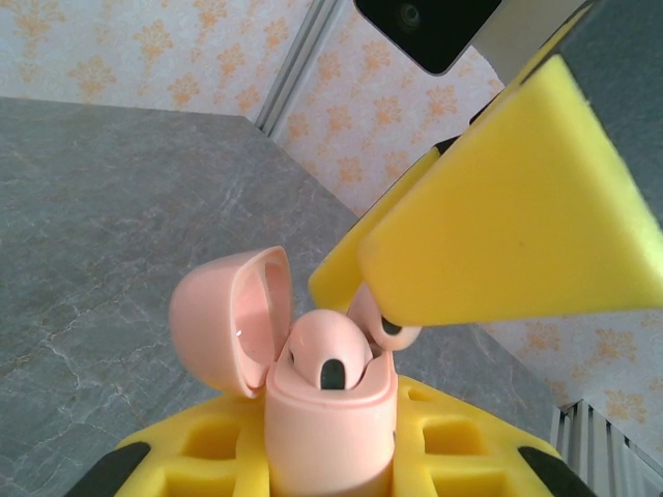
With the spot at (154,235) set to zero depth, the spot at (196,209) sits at 68 millimetres.
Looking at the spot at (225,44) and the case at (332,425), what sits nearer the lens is the case at (332,425).
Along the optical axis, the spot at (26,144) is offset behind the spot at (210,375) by 354 millimetres.
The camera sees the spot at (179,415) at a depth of 69 millimetres.
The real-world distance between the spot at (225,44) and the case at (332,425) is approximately 691 millimetres.
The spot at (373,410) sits 55 millimetres from the camera.
